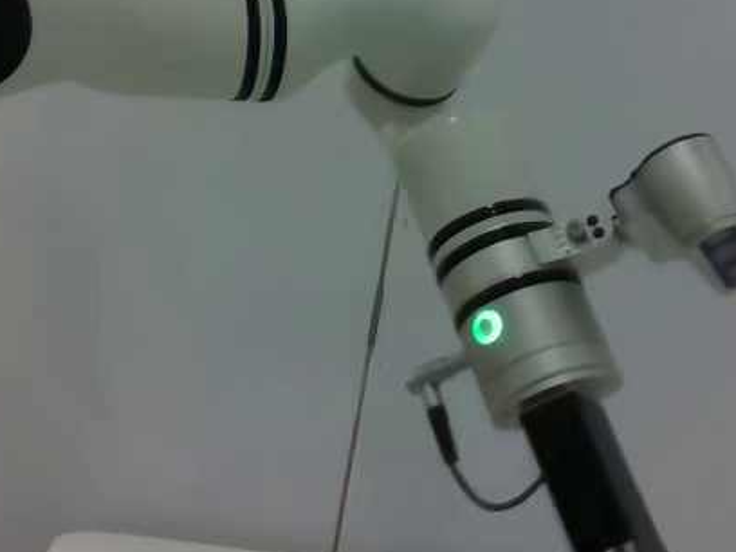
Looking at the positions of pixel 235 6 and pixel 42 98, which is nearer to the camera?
pixel 235 6

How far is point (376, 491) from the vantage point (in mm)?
773

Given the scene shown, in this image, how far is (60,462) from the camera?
0.75 meters

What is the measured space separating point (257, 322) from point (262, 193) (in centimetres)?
8.8

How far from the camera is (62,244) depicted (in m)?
0.73

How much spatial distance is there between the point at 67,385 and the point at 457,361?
0.26 m

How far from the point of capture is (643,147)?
0.77 m

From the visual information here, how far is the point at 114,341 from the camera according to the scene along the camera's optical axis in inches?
29.25

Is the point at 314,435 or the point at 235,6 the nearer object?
the point at 235,6

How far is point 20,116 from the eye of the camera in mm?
720

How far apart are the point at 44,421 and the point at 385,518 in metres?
0.24

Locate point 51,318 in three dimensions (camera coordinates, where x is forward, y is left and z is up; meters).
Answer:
(0.737, 0.212, -0.028)

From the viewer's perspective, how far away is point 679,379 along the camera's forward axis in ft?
2.59

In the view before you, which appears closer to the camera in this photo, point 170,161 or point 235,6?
point 235,6

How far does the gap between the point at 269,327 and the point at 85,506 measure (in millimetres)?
173

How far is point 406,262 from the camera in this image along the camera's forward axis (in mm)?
757

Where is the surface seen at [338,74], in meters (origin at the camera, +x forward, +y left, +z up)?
(0.738, 0.020, 0.137)

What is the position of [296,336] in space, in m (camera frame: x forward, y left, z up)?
(0.755, 0.049, -0.042)

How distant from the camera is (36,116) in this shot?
2.365 ft

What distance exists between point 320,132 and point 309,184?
0.120 ft

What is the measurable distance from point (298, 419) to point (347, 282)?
101mm
